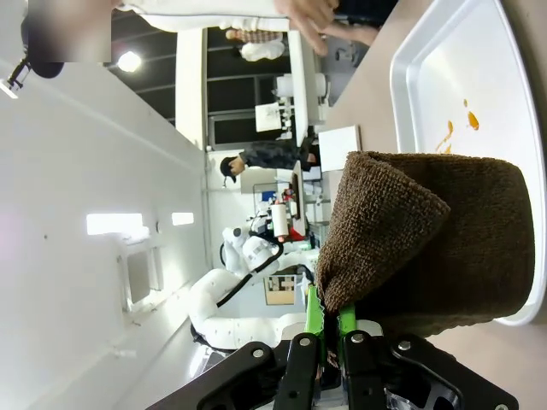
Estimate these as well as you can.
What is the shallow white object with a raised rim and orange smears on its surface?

A white tray

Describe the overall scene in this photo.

A gripper with green fingertips is holding a brown cloth over a white tray that has orange smears on it. The tray rests on a light tabletop in a bright, white-walled room. The view is turned sideways, with people, a white robot arm and other equipment in the background.

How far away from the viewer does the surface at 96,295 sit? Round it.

Approx. 231 cm

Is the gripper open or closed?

The gripper is closed on the item it is holding.

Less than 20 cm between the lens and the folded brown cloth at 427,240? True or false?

True

